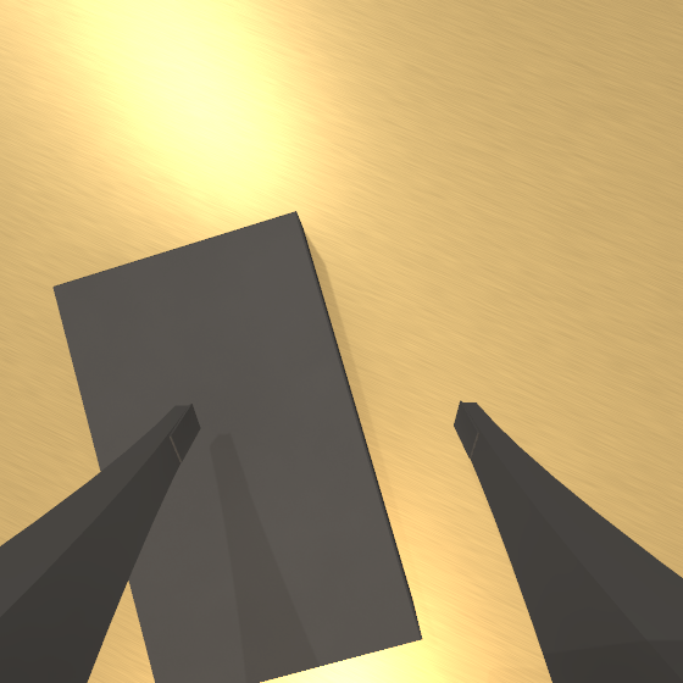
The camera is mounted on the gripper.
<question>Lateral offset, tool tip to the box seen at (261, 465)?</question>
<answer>Left: 29 mm</answer>
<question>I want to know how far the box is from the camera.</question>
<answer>124 mm</answer>
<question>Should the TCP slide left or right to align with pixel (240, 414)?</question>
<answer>Left</answer>
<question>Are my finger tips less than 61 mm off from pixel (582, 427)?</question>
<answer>No</answer>
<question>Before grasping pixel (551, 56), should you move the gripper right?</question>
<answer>Yes</answer>
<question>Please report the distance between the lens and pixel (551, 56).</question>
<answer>146 mm</answer>
